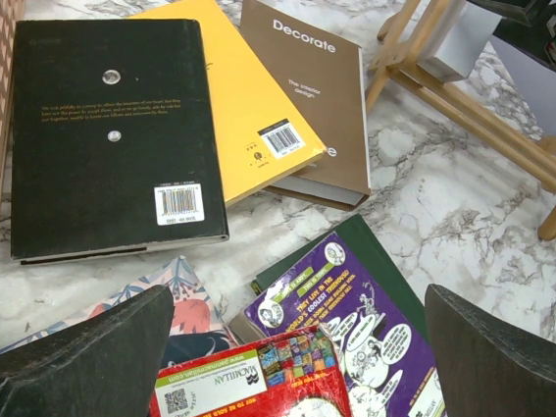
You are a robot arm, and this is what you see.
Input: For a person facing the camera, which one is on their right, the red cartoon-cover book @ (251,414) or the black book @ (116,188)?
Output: the black book
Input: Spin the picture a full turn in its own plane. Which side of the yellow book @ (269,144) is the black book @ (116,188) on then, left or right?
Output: left
